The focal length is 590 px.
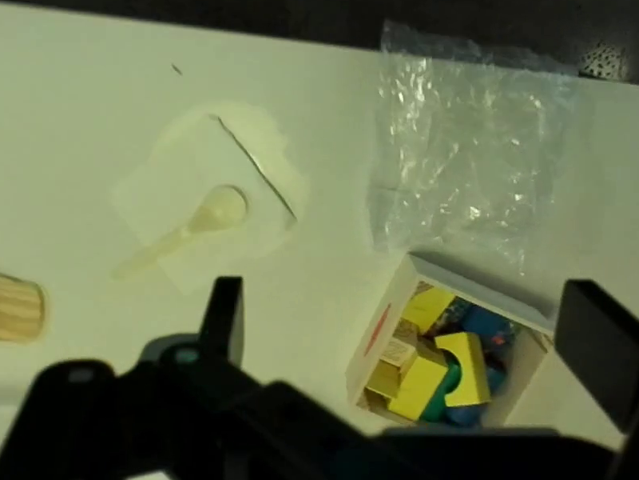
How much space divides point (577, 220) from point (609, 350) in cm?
41.4

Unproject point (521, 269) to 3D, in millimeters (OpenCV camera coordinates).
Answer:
(179, 26, 530)

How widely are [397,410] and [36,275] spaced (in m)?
0.35

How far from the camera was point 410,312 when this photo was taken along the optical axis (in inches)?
20.54

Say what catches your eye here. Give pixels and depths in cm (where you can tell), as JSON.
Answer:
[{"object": "box", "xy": [478, 293], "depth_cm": 49.8}, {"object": "crumpled clear bag", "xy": [469, 142]}]

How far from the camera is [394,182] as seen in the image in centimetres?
50.8

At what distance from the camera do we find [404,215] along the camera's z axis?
51.5 centimetres

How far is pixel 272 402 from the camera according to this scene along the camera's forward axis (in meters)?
0.09

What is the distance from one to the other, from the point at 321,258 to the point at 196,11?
0.89 m

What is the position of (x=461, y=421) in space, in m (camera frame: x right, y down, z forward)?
(0.126, 0.162, 0.530)

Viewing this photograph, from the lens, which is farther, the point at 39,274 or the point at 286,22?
the point at 286,22

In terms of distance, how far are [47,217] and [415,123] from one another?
0.34 m

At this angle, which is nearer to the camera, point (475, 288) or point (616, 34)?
point (475, 288)

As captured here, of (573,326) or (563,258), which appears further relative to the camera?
(563,258)

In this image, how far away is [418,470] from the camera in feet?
0.25

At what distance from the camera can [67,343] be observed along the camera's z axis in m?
0.55

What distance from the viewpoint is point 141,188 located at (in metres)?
0.51

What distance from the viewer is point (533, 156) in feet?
1.65
